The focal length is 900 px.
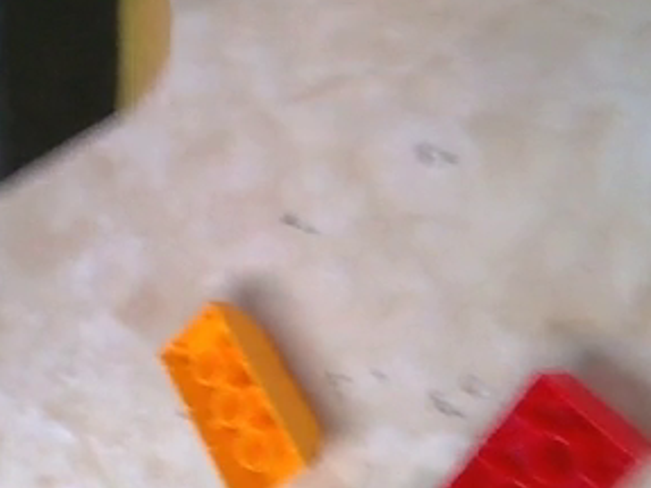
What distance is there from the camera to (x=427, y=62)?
287 millimetres

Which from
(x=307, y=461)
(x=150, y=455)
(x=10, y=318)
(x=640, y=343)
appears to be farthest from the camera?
(x=10, y=318)

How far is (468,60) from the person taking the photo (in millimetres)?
280

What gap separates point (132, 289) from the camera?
349mm

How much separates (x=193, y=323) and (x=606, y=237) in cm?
13.1

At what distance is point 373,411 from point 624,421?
0.08 m

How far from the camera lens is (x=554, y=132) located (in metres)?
0.26

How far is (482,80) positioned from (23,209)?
21.8cm

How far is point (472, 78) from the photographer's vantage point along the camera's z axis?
10.96 inches

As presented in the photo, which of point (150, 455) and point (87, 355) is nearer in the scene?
point (150, 455)

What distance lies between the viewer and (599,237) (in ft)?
0.84

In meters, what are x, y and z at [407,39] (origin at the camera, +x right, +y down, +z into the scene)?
(0.025, -0.065, 0.292)

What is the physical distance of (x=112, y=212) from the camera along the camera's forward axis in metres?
0.36

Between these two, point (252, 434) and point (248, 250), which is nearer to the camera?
point (252, 434)

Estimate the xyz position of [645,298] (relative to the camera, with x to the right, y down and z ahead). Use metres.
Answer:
(0.081, 0.014, 0.247)

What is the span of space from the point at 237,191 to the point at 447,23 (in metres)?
0.09

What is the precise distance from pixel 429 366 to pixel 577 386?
0.161 feet

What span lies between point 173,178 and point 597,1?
0.16 metres

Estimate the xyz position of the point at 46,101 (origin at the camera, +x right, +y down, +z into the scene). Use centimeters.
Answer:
(-5.8, -3.0, 17.9)

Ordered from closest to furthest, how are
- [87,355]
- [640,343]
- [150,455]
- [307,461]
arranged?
[640,343] < [307,461] < [150,455] < [87,355]

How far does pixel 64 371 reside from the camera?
367 millimetres

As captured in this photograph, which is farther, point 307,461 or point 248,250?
point 248,250

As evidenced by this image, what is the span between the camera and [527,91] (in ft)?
0.88
